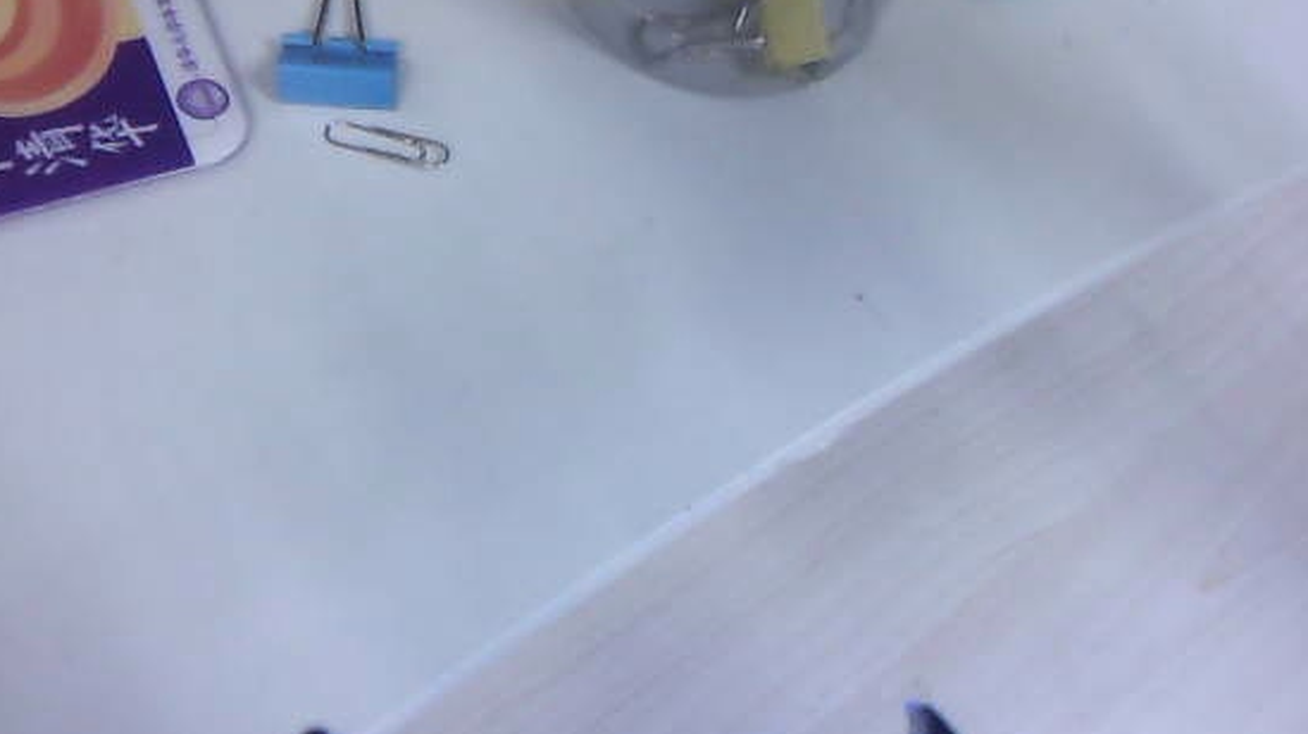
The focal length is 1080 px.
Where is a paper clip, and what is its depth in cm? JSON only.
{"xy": [389, 141], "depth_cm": 25.4}
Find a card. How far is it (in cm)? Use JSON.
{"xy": [67, 63], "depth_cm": 23.9}
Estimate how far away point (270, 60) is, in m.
0.255
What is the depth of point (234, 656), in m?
0.205
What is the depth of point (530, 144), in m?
0.263
